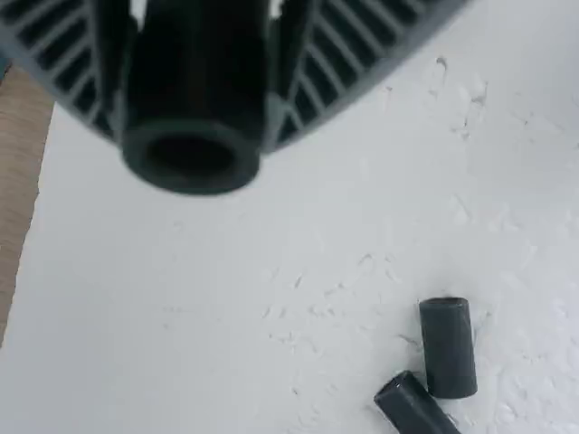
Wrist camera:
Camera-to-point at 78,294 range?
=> Approximately 29.2 cm.
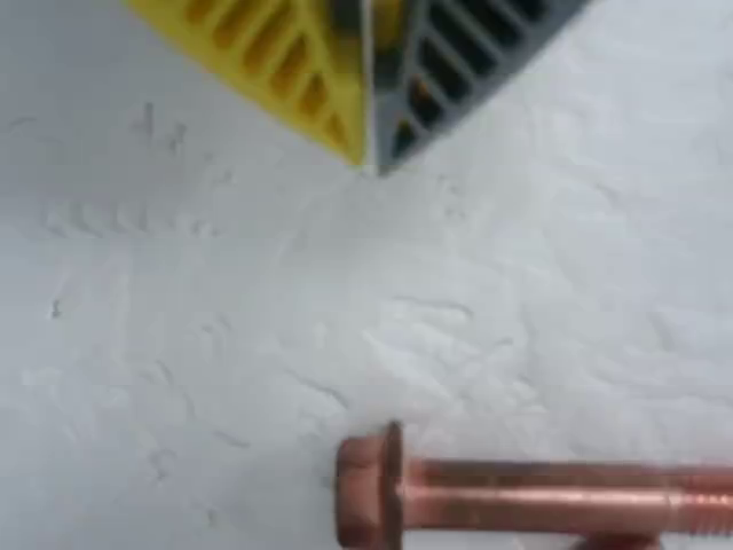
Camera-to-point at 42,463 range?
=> Approximately 14.3 cm.
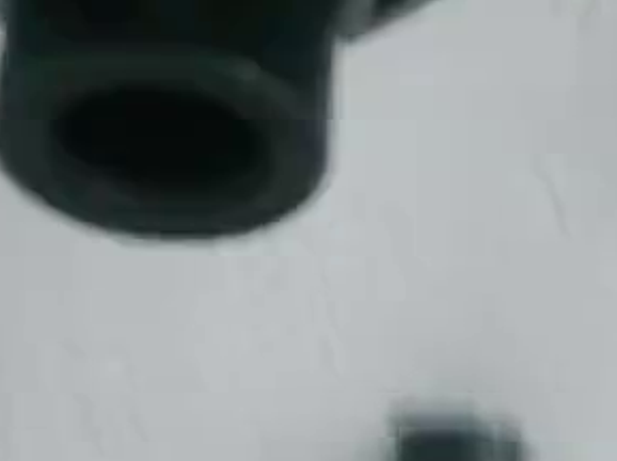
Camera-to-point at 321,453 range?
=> Approximately 28.9 cm.
